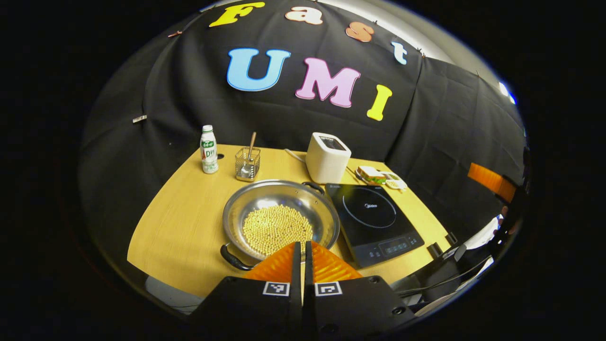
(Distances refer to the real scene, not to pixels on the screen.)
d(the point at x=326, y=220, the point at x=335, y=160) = 26.2 centimeters
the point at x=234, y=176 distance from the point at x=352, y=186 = 44.0 centimeters
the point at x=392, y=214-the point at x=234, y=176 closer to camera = the point at x=392, y=214
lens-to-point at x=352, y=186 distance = 52.5 centimeters
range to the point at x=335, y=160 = 53.8 centimeters
